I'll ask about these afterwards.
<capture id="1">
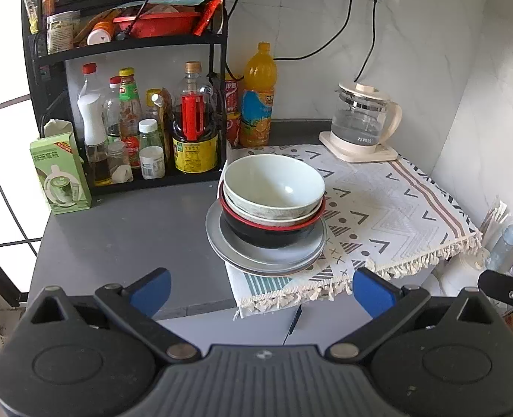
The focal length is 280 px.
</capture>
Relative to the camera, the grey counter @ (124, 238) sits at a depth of 47.2 centimetres.
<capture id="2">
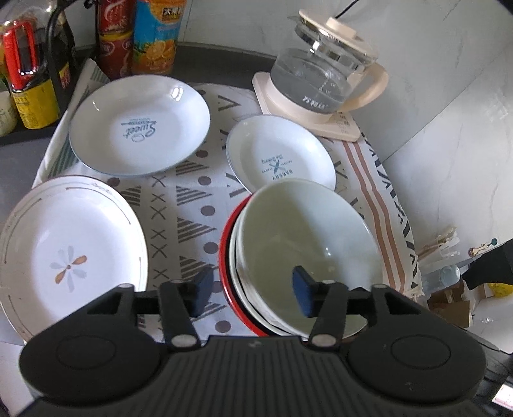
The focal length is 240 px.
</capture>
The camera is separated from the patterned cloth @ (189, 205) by 28.7 centimetres.
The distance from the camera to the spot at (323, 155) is 37.3 centimetres.
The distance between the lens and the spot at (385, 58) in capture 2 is 47.1 centimetres.
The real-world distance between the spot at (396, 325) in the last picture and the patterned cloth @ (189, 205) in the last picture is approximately 26.3 centimetres.
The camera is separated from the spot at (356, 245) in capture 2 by 23.0 centimetres.
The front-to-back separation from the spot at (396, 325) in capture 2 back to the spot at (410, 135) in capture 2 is 78.6 centimetres.
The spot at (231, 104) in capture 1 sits 66.9 centimetres from the camera.
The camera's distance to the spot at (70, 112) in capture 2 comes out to 23.4 centimetres.
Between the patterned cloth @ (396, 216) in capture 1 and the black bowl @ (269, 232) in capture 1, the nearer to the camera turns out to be the black bowl.
